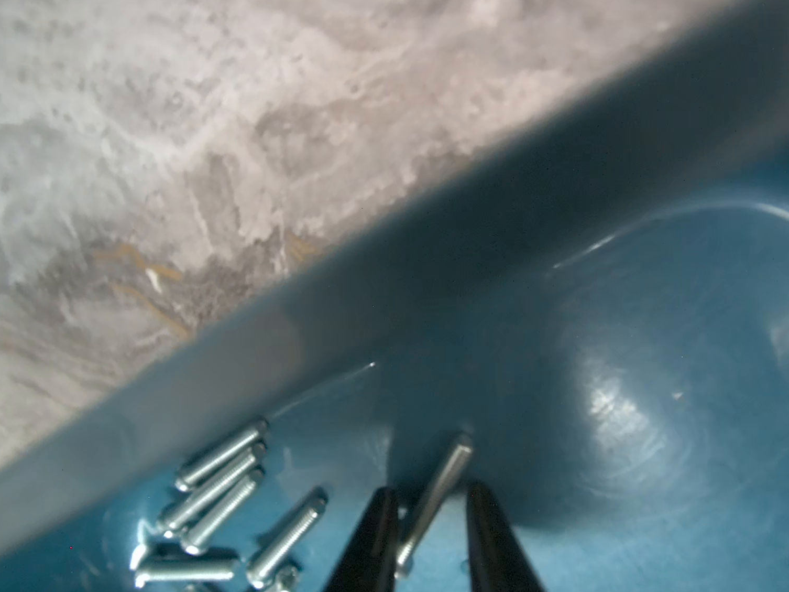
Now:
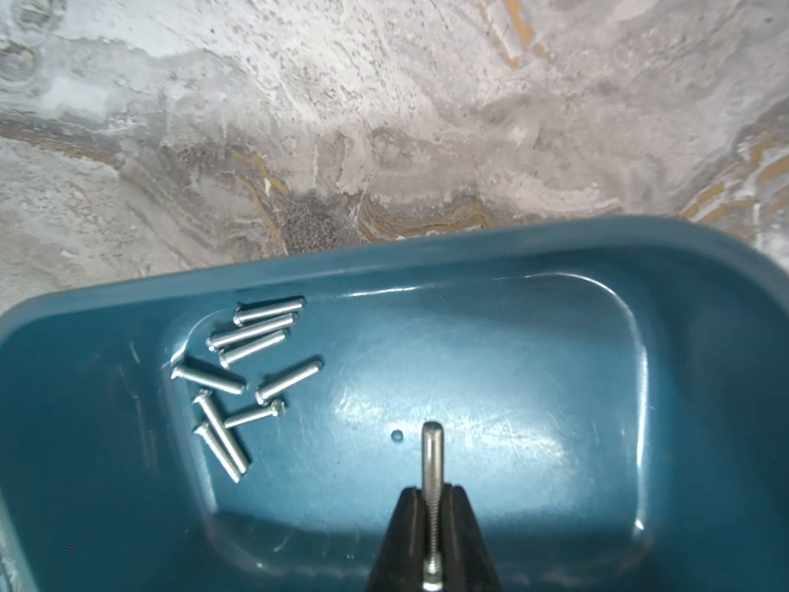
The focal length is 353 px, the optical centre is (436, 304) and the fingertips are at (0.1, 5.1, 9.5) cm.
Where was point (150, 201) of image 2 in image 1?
[32, 361]
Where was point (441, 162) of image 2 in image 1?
[377, 122]
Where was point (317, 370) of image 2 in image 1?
[317, 513]
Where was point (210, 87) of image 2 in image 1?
[30, 176]
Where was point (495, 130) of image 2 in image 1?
[444, 23]
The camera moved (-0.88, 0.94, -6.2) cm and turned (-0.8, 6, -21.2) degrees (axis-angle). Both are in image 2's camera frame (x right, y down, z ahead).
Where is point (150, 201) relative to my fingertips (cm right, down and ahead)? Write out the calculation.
Match in image 1: (32, 361)
Lens distortion: small
Corrected for the turn = (32, 361) rotated by (0.8, -6, 21.2) degrees = (-56, 185)
Shift in x = -56 - 150 = -206 px
Pixels from centre = -56 - 436 = -492 px
Depth = (focal length * move right - pixels from centre * move ahead) / shift = (353 * (-0.88) - (-492) * (-6.2)) / (-206) = (-310.64 - 3050.4) / (-206) = -3361.04 / (-206) = 16.3 cm
Right of the camera ~ -13.2 cm
Down from the camera ~ -4.5 cm
From the fingertips = (right, down, depth) - fingertips = (-13.2, -4.5, 16.3) - (0.1, 5.1, 9.5) = (-13.3, -9.6, 6.8) cm
Is that point where the fingertips would close? no
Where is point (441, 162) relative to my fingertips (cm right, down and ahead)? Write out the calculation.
Match in image 1: (377, 122)
Lens distortion: small
Corrected for the turn = (377, 122) rotated by (0.8, -6, 21.2) degrees = (411, 97)
Shift in y = 97 - 162 = -65 px
Pixels from centre = 97 - 304 = -207 px
Depth = (focal length * move down - pixels from centre * move ahead) / shift = (353 * 0.94 - (-207) * (-6.2)) / (-65) = (331.82 - 1283.4) / (-65) = -951.58 / (-65) = 14.6 cm
Right of the camera ~ 0.2 cm
Down from the camera ~ -5.5 cm
From the fingertips = (right, down, depth) - fingertips = (0.2, -5.5, 14.6) - (0.1, 5.1, 9.5) = (0.1, -10.6, 5.1) cm
Is that point where the fingertips would close? no
